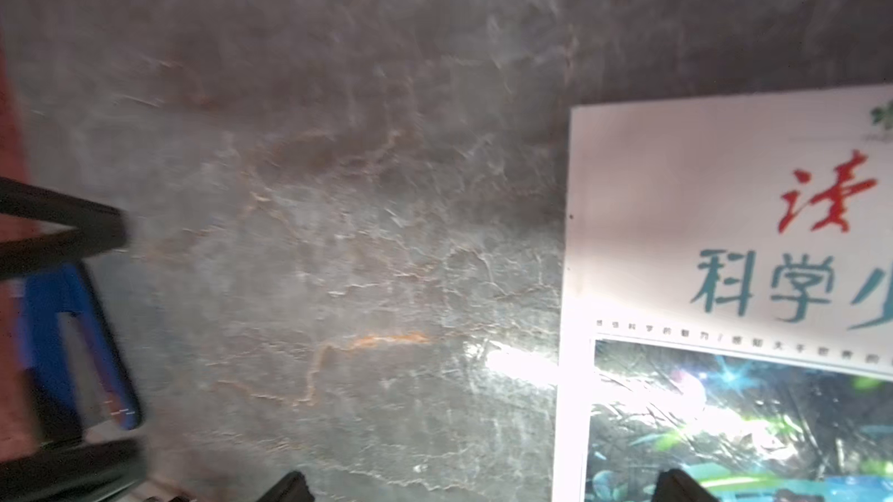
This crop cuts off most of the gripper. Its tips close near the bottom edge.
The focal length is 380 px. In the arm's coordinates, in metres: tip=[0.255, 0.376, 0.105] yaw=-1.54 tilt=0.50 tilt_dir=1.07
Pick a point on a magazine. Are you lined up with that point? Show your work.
Magazine: pixel (761, 242)
Where the gripper would land: (562, 362)
Offset right in the picture ≈ 0.067 m
Offset up in the picture ≈ 0.056 m
Picture right, in the arm's axes = (cos(yaw), sin(yaw)) = (cos(-1.54), sin(-1.54)) = (0.031, -1.000)
Picture up, in the arm's axes = (-sin(yaw), cos(yaw)) = (1.000, 0.031)
Move = offset right × picture right + offset up × picture up = 0.067 × (0.031, -1.000) + 0.056 × (1.000, 0.031) = (0.058, -0.065) m
New position = tip + move = (0.255, 0.376) + (0.058, -0.065) = (0.313, 0.311) m
Distance to move = √(0.058² + (-0.065)²) = 0.087 m
Lined up (within 0.02 m)? 0.087 ≥ 0.02, so no
